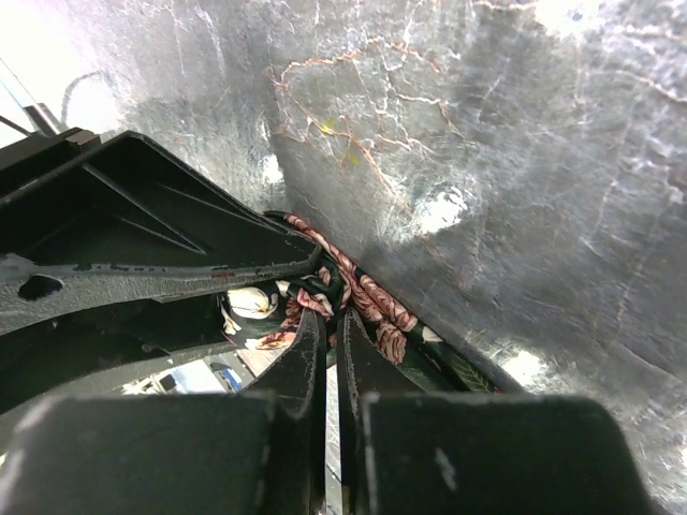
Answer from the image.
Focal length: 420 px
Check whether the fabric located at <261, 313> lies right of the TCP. No
